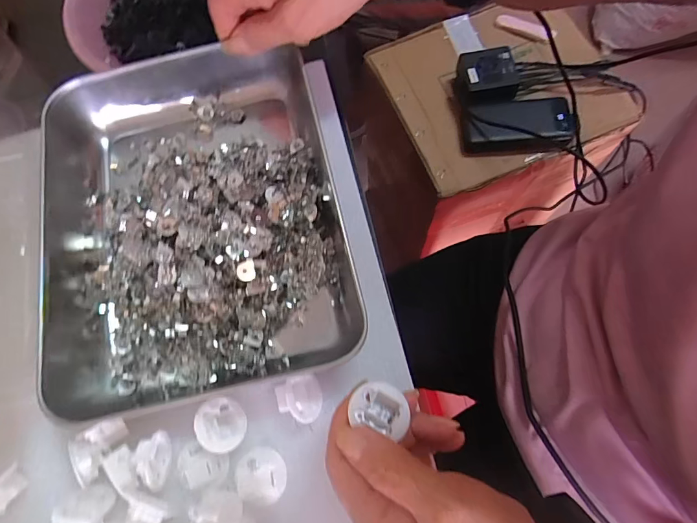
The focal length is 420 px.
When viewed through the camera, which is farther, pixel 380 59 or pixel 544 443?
pixel 380 59

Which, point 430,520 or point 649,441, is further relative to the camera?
point 649,441

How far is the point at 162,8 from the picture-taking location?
35.4cm

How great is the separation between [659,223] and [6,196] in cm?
47.8

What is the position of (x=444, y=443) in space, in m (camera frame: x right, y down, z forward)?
(0.055, 0.105, 0.239)

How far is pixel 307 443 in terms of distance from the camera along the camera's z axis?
271mm

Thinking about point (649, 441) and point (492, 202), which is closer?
point (649, 441)

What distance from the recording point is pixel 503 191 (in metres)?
0.683

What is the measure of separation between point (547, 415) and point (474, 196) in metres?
0.390

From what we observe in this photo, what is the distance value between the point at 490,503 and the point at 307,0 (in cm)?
30.9

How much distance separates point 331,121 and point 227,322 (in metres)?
0.177

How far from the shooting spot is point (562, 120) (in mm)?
617

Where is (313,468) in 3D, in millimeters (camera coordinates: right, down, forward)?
(-23, 135, 271)

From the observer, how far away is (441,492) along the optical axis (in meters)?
0.189

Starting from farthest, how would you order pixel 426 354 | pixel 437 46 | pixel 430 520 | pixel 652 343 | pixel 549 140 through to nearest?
pixel 437 46 → pixel 549 140 → pixel 426 354 → pixel 652 343 → pixel 430 520

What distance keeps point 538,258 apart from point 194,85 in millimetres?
350

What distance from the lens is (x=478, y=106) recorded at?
625 mm

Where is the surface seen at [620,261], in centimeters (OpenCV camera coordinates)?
(20.0, 0.0, 30.6)

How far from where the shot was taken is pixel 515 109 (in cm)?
62.3

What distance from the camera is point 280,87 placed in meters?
0.338

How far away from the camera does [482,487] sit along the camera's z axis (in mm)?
222

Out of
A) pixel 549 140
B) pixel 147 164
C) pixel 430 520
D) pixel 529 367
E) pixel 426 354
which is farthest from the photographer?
pixel 549 140

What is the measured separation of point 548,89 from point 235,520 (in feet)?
2.321
